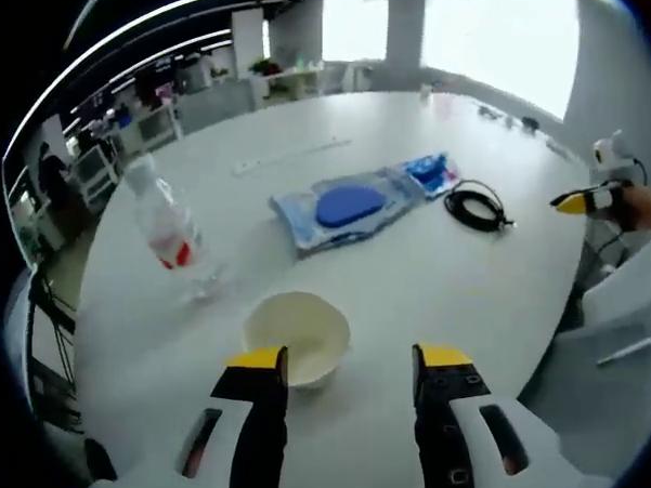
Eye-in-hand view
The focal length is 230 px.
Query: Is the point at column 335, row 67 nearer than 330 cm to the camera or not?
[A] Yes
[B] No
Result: [A] Yes
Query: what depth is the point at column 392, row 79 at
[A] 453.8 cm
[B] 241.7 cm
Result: [B] 241.7 cm
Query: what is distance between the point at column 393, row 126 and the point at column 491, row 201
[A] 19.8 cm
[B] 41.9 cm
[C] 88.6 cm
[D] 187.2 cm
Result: [B] 41.9 cm
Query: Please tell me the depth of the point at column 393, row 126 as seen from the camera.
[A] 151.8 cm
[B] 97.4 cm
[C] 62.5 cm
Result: [C] 62.5 cm
